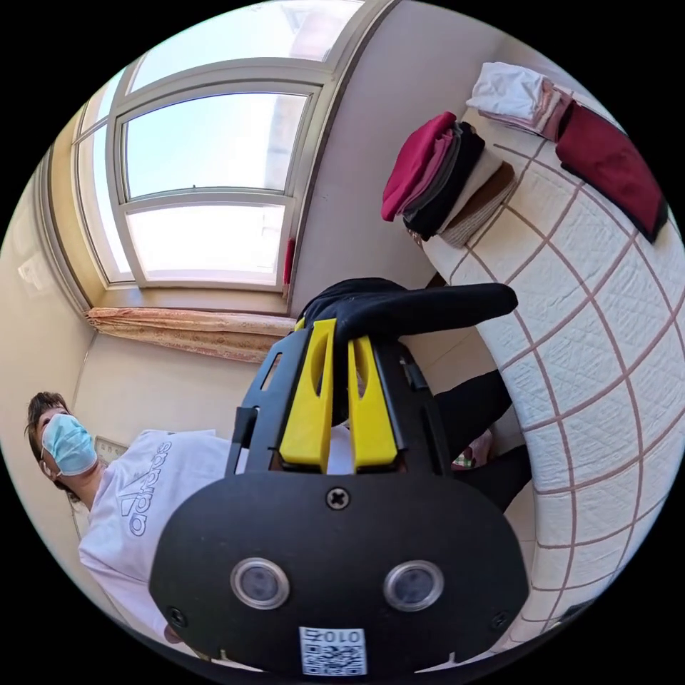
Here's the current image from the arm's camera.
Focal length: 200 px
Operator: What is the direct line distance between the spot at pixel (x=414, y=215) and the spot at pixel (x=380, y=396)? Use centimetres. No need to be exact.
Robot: ~59 centimetres
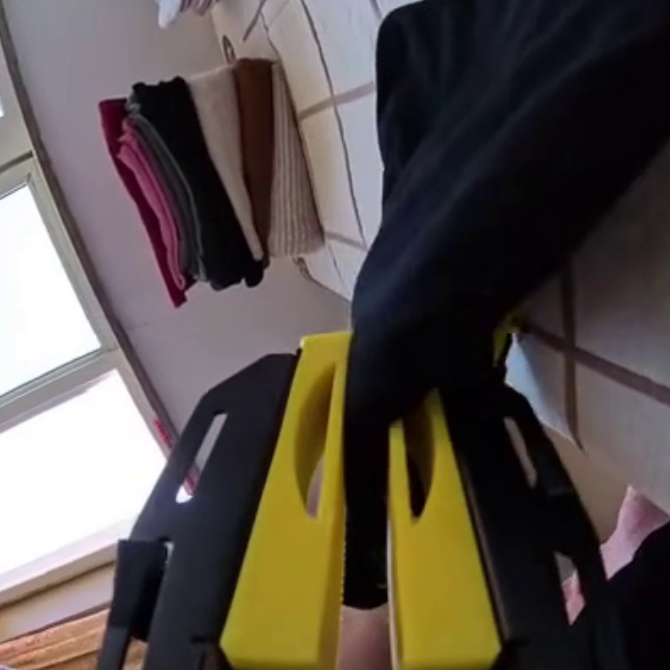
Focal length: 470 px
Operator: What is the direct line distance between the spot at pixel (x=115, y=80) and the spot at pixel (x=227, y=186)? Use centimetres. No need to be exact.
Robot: ~63 centimetres
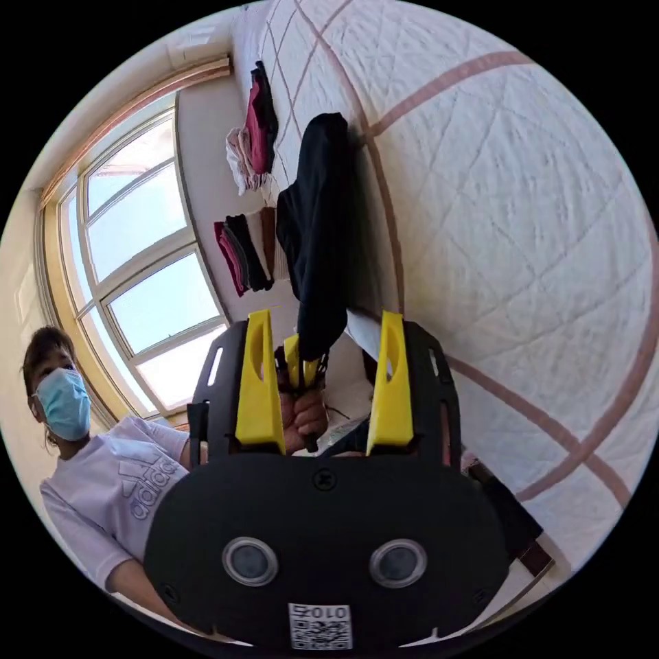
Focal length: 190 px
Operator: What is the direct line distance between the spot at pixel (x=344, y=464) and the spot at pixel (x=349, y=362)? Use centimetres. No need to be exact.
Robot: ~178 centimetres
